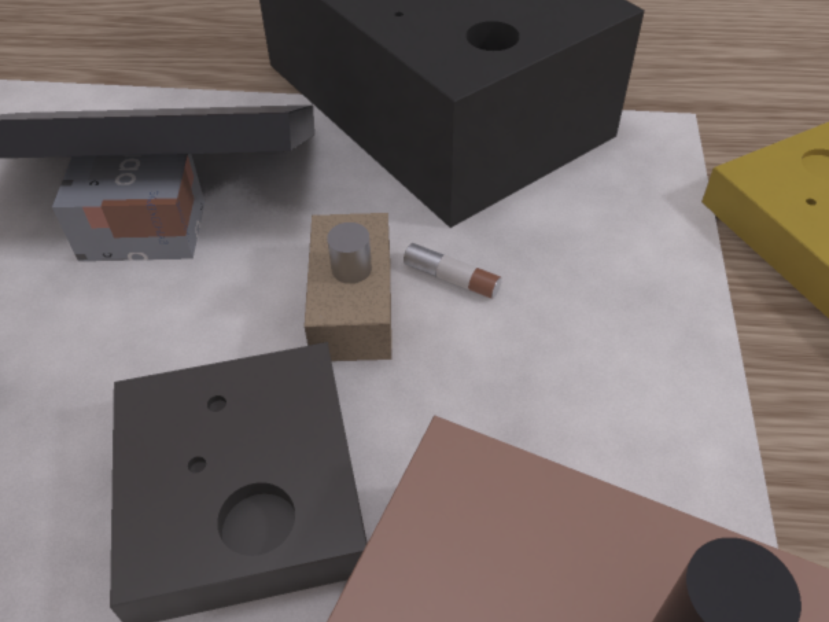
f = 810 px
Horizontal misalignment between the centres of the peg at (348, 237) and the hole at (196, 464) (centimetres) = 10.1 cm
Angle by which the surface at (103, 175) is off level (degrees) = 0°
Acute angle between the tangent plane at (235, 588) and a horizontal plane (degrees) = 90°
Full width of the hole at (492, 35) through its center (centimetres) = 2.4 cm
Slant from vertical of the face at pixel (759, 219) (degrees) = 1°
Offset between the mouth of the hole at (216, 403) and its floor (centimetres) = 0.4 cm
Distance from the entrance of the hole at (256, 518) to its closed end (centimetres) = 0.8 cm
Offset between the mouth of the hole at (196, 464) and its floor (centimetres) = 0.4 cm
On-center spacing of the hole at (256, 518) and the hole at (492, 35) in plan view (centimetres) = 22.0 cm
